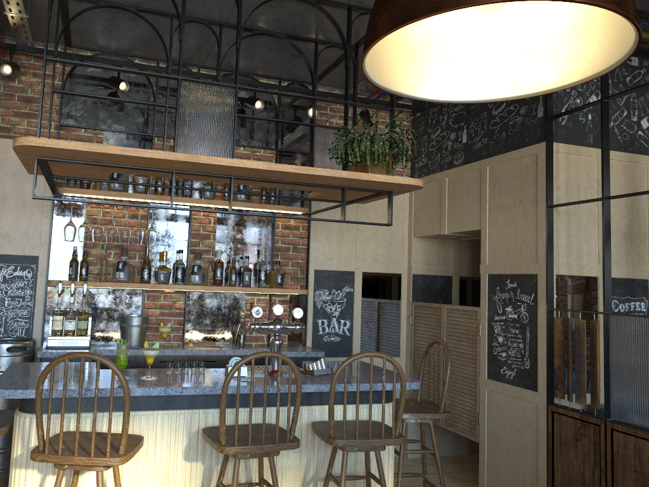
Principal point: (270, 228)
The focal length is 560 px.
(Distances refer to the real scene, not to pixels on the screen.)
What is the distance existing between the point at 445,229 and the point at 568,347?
1504 millimetres

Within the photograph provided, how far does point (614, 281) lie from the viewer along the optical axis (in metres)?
3.80

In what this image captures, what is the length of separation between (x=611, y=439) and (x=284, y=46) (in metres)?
3.35

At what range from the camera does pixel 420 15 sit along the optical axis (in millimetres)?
682

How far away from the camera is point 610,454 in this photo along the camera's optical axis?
3101 millimetres

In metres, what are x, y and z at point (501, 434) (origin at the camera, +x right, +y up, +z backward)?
(1.62, -1.44, -3.92)

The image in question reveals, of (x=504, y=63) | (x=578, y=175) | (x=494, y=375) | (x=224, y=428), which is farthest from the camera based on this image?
(x=494, y=375)

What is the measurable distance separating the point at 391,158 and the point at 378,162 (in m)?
0.11

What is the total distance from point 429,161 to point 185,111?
2631mm

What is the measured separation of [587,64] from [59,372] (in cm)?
298

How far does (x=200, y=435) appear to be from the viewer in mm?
2955

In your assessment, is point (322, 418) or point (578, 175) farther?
point (578, 175)

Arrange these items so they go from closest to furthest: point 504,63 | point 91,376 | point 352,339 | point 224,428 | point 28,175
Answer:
point 504,63 → point 224,428 → point 91,376 → point 28,175 → point 352,339

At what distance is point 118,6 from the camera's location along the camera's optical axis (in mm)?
3720

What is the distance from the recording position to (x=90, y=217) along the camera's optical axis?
14.5 ft

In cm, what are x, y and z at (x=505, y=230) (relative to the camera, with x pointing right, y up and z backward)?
(169, -1, -402)

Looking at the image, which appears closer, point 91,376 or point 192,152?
point 91,376

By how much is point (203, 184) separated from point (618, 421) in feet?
10.8

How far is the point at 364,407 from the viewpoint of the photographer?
10.7 ft

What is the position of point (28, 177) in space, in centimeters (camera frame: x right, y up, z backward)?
(-187, 39, -429)

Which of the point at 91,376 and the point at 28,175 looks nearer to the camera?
the point at 91,376

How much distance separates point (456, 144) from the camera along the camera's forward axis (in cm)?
467

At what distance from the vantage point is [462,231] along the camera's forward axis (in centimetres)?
449
